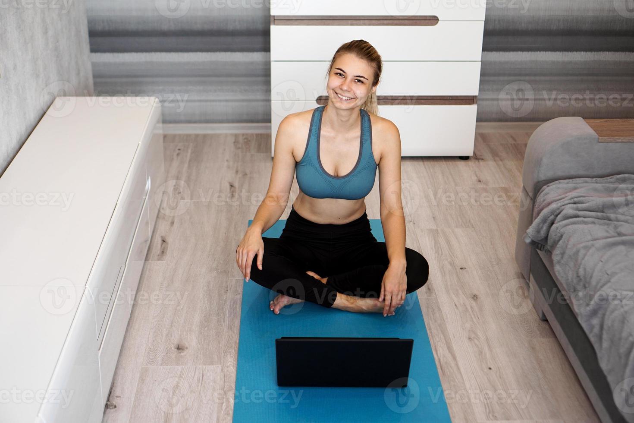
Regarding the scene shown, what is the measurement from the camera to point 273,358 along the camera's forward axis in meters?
2.01

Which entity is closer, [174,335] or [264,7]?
[174,335]

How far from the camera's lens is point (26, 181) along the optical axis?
2133 mm

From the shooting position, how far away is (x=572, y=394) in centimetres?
193

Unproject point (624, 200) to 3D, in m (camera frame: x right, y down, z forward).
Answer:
(0.95, -0.04, 2.06)

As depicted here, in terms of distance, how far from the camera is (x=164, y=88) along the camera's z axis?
11.6 ft

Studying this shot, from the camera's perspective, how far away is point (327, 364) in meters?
1.85

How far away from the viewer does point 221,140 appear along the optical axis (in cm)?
356

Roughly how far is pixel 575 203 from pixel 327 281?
0.82 meters

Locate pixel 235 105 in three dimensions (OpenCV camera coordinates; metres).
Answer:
(-0.44, -0.57, 3.58)

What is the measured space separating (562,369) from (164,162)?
2.04 m

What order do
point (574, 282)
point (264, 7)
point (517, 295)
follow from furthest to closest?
point (264, 7), point (517, 295), point (574, 282)

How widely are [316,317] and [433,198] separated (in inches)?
42.7

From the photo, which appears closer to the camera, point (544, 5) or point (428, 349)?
point (428, 349)

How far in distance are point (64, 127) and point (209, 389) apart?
1.21 m

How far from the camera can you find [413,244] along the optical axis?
2670mm

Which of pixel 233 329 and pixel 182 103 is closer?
pixel 233 329

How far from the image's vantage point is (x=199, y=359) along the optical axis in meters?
2.04

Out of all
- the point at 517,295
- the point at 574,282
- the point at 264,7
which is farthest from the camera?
the point at 264,7

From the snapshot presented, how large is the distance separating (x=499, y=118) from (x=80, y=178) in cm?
236

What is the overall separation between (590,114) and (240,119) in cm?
191

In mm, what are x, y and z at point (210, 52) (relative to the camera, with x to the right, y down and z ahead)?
(-548, -817, 3459)

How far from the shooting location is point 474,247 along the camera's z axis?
2658 millimetres
